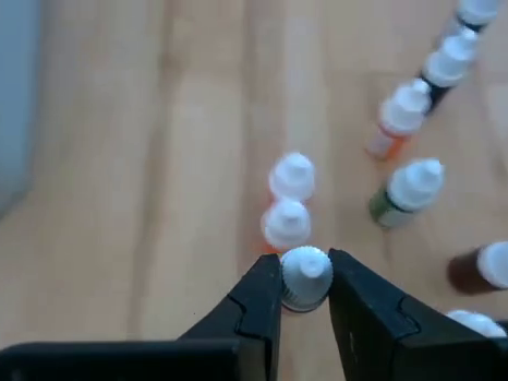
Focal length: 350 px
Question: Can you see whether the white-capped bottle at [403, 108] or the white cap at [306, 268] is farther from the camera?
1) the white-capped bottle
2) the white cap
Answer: 1

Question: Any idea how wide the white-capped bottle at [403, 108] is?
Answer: 2.0 centimeters

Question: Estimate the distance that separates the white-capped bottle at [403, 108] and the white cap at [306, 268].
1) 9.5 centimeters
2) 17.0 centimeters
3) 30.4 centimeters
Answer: 1

